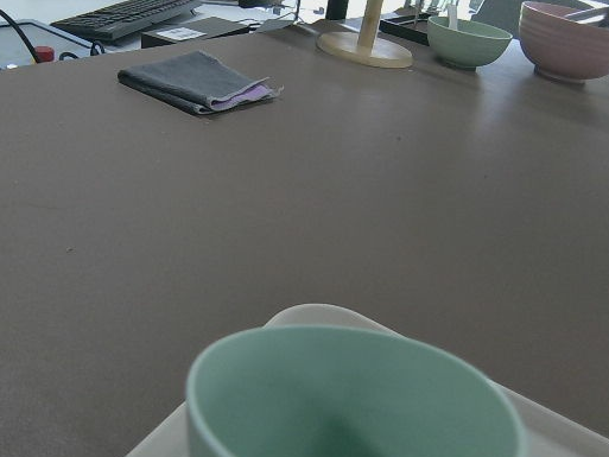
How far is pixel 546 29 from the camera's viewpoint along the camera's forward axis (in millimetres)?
861

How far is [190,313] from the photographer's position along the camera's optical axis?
0.290m

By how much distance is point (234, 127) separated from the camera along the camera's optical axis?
20.18 inches

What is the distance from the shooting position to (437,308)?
1.090 ft

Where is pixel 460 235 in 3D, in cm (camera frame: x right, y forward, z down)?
(11.4, 41.1, 0.5)

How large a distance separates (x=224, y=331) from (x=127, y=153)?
0.689ft

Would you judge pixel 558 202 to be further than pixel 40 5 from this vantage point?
No

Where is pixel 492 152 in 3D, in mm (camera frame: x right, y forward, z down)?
(193, 573, -78)

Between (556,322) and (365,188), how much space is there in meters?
0.175

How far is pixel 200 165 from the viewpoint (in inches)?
17.13

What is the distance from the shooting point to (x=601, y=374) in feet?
1.011

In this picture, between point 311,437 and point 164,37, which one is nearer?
point 311,437

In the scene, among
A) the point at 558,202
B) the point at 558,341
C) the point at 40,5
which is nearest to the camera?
the point at 558,341

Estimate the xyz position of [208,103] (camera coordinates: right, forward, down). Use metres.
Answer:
(-0.092, 0.521, -0.119)

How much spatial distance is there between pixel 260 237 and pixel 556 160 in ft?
1.217

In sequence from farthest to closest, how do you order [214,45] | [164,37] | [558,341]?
[164,37]
[214,45]
[558,341]

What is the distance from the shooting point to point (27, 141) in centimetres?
41.7

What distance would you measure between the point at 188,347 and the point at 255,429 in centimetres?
12.2

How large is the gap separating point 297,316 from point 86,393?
105 millimetres

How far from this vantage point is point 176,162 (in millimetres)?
434

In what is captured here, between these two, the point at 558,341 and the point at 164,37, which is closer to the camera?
the point at 558,341

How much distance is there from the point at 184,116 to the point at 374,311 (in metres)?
0.290

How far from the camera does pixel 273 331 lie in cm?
15.7
